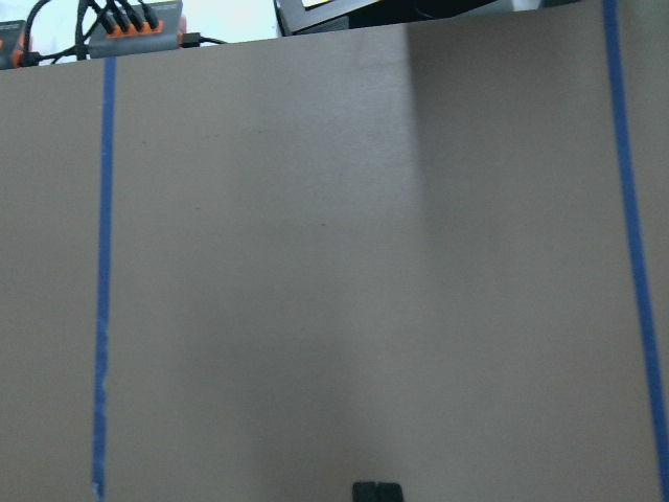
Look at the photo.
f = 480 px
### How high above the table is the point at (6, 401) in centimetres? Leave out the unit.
0.0

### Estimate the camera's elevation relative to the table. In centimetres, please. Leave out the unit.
36.3

